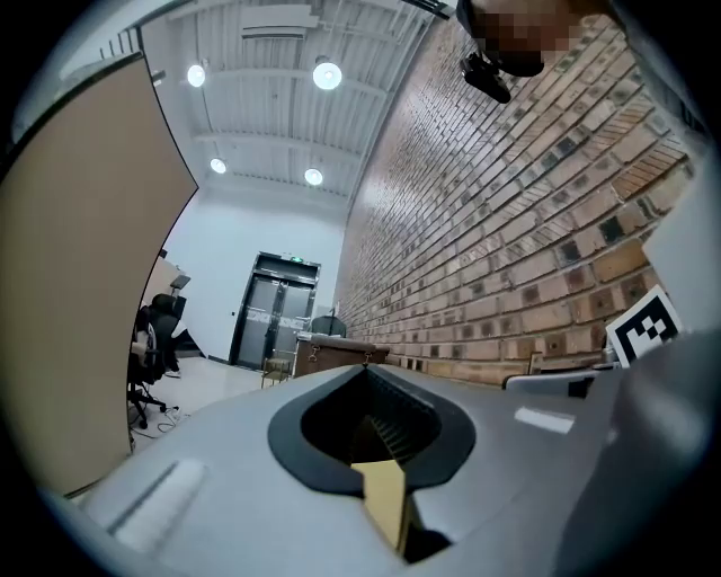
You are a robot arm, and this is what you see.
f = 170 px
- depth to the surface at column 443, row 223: 68 centimetres
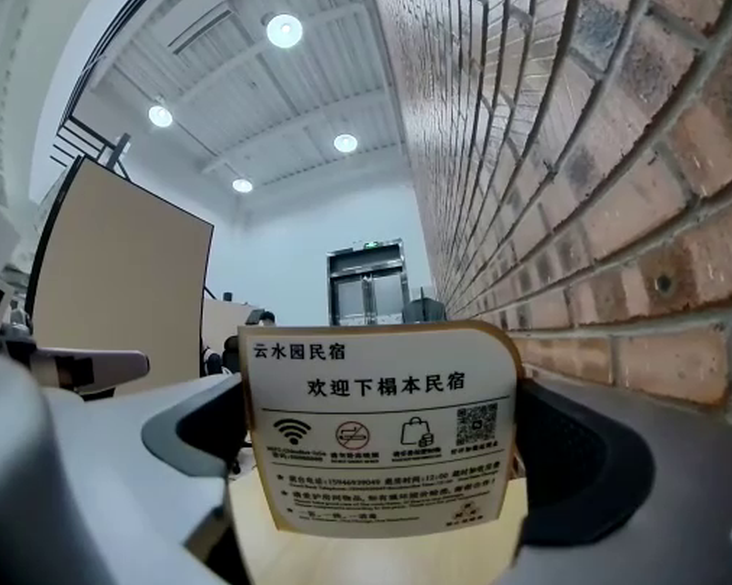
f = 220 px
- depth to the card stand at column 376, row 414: 8 centimetres
